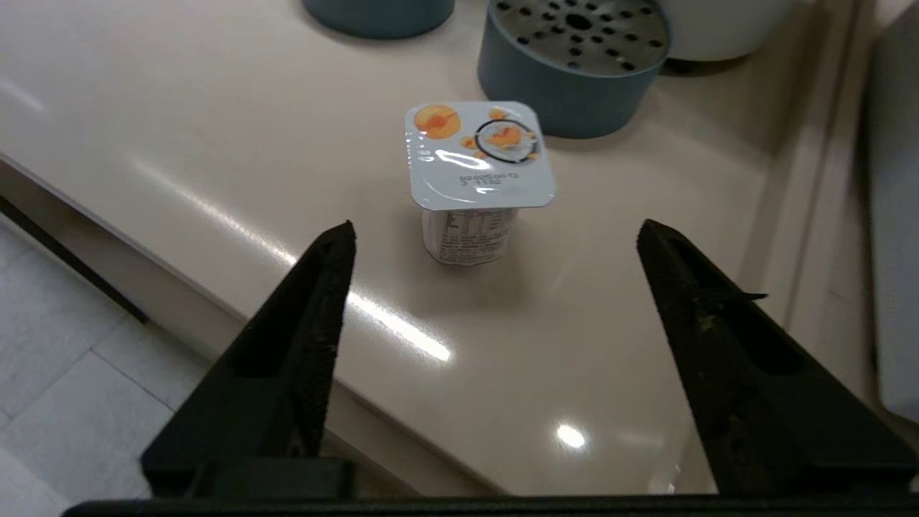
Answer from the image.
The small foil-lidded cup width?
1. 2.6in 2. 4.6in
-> 1.
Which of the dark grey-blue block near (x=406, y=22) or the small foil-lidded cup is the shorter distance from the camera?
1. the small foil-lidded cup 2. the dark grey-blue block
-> 1.
